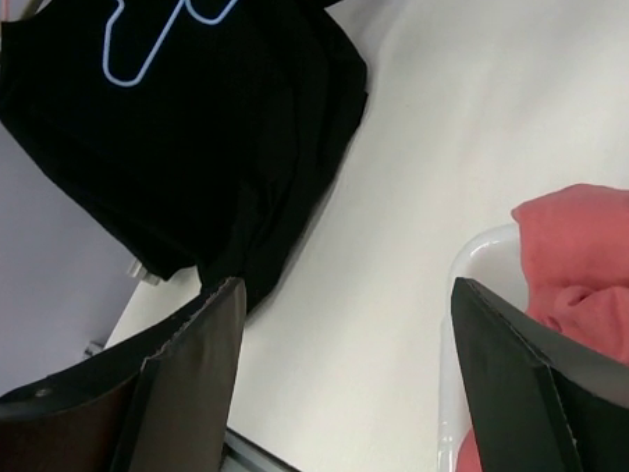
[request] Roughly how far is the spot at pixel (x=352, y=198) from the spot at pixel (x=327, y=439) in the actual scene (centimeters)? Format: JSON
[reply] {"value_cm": 27.6}
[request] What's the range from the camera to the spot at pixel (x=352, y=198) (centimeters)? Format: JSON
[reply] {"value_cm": 65.9}
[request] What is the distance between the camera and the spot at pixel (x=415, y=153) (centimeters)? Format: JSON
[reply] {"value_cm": 62.5}
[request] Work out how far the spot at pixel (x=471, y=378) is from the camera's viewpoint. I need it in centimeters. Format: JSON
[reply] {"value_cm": 12.6}
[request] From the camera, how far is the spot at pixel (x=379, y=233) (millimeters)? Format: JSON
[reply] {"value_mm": 603}
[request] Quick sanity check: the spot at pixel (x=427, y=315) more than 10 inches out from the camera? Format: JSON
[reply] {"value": true}
